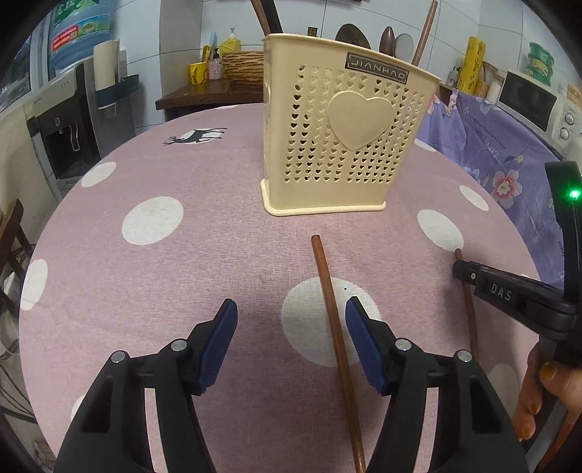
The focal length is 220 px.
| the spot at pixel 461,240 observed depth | 21.8 cm |
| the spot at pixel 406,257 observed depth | 19.1 cm |
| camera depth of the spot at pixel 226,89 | 61.3 cm |
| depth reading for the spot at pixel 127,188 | 22.0 cm |
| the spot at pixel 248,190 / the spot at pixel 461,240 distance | 26.2 cm |
